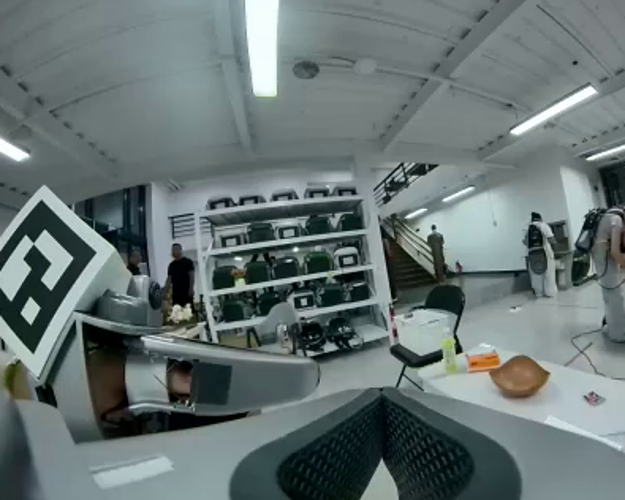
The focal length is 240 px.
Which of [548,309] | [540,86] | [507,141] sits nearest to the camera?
[540,86]

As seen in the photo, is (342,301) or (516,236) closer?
(342,301)

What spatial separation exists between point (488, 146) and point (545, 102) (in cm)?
144.9

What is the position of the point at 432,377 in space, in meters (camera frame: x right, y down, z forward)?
(0.537, 0.605, 0.928)

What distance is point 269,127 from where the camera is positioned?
2927 mm

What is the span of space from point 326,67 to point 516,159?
446.4 centimetres

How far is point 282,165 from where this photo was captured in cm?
362.5

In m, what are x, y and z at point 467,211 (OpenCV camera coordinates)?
(3.772, -1.051, 5.076)

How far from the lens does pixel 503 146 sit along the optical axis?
9.844 feet

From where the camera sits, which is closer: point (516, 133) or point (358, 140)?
point (516, 133)

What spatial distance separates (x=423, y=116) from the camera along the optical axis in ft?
9.012

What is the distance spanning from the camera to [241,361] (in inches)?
4.70

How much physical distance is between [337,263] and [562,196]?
433.2cm

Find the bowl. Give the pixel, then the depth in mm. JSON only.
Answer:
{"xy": [519, 374], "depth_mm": 630}

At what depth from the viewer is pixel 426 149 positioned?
350.8 cm

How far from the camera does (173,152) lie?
3.165 m

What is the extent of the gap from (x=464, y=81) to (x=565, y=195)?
3.135 metres

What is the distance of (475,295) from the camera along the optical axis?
3550 millimetres
